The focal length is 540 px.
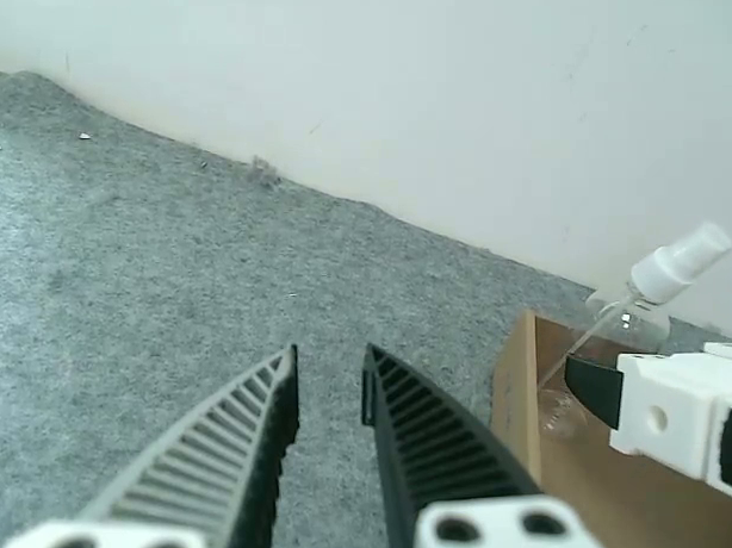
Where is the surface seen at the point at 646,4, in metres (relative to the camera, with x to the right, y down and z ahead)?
(0.203, -0.195, 0.392)

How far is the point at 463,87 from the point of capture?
46.0 cm

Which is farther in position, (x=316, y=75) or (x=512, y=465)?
(x=316, y=75)

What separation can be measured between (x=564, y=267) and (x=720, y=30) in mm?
231

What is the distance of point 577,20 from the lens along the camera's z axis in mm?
407

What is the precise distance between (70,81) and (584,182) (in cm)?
51.4

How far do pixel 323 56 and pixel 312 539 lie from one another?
386 millimetres

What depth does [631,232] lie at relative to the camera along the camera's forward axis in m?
0.501

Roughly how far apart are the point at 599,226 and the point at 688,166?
3.44 inches

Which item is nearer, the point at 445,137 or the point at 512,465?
the point at 512,465

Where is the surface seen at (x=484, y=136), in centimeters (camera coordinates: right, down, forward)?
(10.6, -12.3, 48.2)

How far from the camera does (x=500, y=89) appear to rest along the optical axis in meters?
0.454

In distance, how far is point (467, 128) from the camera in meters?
0.482

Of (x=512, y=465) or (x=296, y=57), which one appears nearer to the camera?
(x=512, y=465)

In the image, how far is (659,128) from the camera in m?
0.437

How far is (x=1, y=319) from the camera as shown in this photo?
31.2 cm

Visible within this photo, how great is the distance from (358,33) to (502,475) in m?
0.440

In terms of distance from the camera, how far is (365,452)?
31.1 centimetres

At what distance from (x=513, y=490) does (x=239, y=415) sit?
0.166ft

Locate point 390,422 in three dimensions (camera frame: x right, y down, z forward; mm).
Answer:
(5, 29, 104)

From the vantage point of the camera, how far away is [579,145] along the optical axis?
46.4 cm
